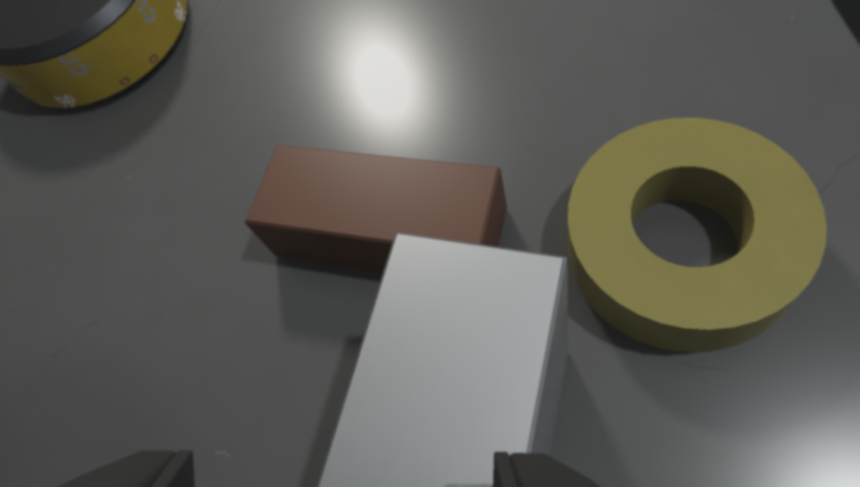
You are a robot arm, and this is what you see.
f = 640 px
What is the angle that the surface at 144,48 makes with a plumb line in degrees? 0
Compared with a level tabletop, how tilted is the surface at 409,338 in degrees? 0
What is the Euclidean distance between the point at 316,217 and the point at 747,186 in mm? 123
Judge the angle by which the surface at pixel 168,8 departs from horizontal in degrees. 90
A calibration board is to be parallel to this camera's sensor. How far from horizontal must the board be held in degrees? 29
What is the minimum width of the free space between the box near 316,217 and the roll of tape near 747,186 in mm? 21
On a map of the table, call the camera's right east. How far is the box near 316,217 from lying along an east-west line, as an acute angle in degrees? 14
